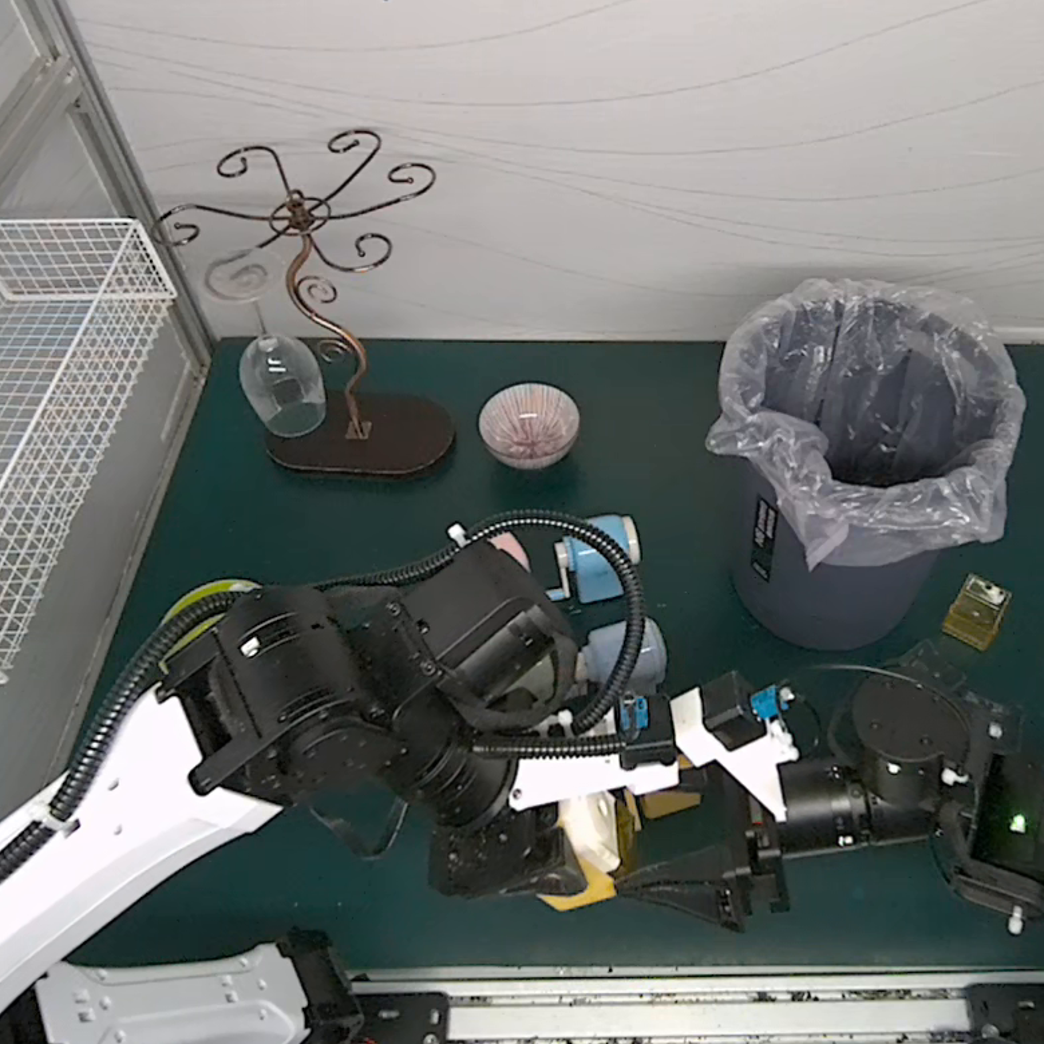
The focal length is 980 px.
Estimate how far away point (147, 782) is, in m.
0.396
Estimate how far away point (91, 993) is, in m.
0.514
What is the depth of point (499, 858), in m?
0.506
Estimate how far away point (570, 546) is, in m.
0.960
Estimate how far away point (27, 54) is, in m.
0.925
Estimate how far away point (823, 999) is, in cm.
78.4
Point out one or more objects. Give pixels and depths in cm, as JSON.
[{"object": "yellow transparent shavings tray", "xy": [977, 611], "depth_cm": 99.5}, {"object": "dark oval glass rack", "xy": [407, 437], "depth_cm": 113.3}, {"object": "clear plastic bin liner", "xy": [873, 415], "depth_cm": 97.3}, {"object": "grey trash bin", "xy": [785, 604], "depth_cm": 98.0}, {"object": "hanging wine glass", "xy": [281, 383], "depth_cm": 91.4}, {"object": "striped ceramic bowl", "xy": [528, 424], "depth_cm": 113.5}]
